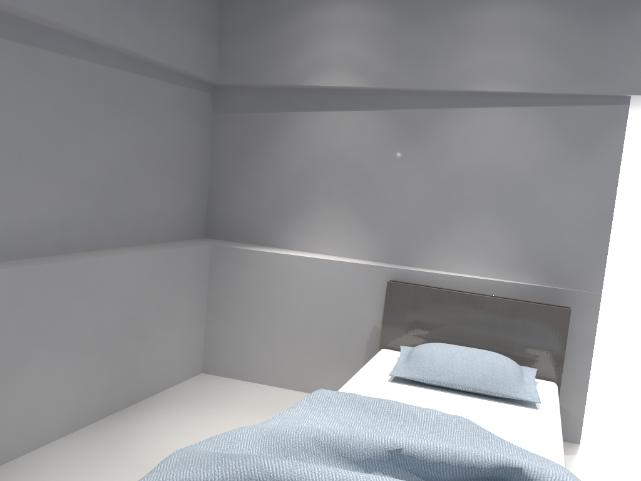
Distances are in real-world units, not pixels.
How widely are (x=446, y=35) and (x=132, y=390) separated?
2787mm

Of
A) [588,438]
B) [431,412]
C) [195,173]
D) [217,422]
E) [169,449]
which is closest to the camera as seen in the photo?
[431,412]

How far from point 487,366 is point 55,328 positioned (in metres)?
2.12

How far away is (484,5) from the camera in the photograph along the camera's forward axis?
3.22 metres

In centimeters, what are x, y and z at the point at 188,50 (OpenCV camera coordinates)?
(-83, -119, 348)

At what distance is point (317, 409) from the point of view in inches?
89.8

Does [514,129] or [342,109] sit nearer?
[514,129]

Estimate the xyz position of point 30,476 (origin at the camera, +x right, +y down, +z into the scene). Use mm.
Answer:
(-1269, 1036, 2434)

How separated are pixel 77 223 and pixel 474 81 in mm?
2373

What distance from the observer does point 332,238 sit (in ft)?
12.2

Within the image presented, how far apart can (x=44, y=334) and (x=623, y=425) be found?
3478 millimetres

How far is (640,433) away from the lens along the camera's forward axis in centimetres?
348

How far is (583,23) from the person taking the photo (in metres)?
3.05

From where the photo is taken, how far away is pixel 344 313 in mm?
3548

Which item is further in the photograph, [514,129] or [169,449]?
[514,129]

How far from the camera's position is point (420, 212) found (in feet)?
11.5

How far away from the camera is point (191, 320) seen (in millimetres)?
3665

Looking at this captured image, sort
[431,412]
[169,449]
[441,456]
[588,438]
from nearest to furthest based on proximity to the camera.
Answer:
[441,456]
[431,412]
[169,449]
[588,438]

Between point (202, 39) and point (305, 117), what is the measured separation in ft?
2.71

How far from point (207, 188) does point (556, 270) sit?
2.40 meters

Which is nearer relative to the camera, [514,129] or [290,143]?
[514,129]

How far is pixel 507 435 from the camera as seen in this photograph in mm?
2290

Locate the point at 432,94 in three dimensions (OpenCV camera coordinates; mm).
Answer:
(691, -895, 3416)
